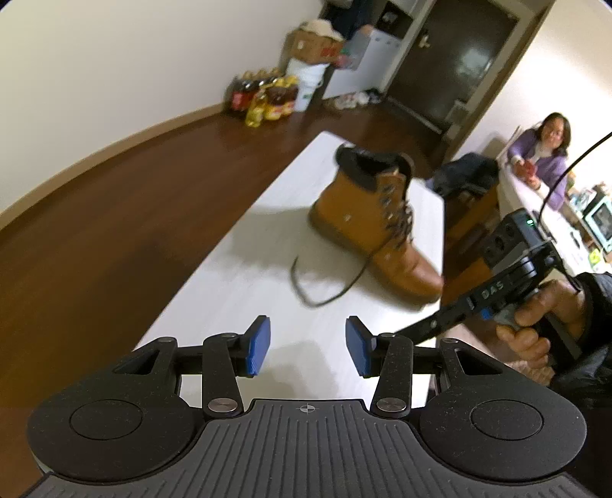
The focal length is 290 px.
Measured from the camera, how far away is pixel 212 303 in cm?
37.2

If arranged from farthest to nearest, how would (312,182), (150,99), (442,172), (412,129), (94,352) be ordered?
1. (412,129)
2. (442,172)
3. (150,99)
4. (94,352)
5. (312,182)

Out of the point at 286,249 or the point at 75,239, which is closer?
the point at 286,249

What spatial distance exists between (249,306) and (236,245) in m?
0.109

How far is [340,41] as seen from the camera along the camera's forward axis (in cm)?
175.2

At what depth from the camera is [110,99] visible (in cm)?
98.2

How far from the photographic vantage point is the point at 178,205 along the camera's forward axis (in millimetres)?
1206

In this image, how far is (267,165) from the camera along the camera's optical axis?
1565 millimetres

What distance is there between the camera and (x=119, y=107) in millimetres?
1062

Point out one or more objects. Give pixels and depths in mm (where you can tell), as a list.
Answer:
- black padded collar (358, 174): 387 mm
- dark brown lace (334, 298)
- white rectangular table (236, 283): 403 mm

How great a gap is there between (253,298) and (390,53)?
3285mm

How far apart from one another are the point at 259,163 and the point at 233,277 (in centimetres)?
128.3

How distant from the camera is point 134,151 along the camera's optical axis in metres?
1.307

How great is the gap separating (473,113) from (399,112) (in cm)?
126.0

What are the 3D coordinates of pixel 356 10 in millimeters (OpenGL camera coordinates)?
(399, 1996, -1688)

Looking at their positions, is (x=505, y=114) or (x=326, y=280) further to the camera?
(x=505, y=114)

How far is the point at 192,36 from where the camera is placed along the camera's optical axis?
3.567 ft

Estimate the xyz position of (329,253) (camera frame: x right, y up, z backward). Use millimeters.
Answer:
(37, 1, -491)
